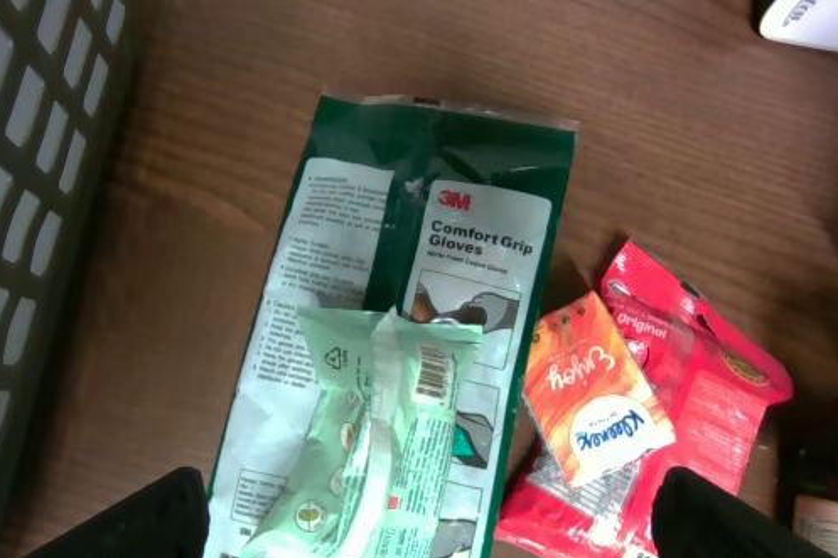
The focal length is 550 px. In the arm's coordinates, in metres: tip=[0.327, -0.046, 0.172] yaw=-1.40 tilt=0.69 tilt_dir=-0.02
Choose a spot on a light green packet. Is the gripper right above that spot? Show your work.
Light green packet: at (348, 528)
Spot straight below the gripper: (371, 457)
Offset right in the picture ≈ -0.009 m
Offset up in the picture ≈ -0.028 m
Picture right, in the arm's axes = (cos(yaw), sin(yaw)) = (cos(-1.40), sin(-1.40)) = (0.170, -0.985)
Picture up, in the arm's axes = (-sin(yaw), cos(yaw)) = (0.985, 0.170)
Move = offset right · picture right + offset up · picture up = -0.009 · (0.170, -0.985) + (-0.028) · (0.985, 0.170) = (-0.029, 0.004) m
Target = tip + move = (0.327, -0.046) + (-0.029, 0.004) = (0.298, -0.042) m
Length of the move = √((-0.029)² + 0.004²) = 0.029 m
Lined up (within 0.02 m)? 0.029 ≥ 0.02, so no
